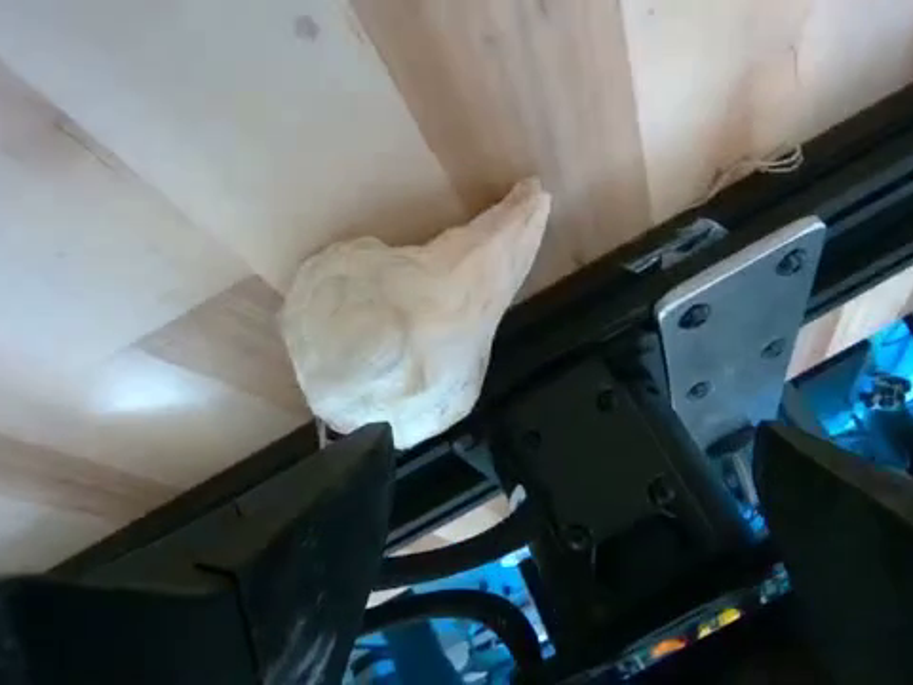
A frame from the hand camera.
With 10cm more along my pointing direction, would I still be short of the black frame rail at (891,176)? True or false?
false
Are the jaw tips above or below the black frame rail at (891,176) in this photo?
below
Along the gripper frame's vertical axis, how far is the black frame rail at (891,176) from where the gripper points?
up by 4.0cm
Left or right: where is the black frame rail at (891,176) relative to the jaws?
right
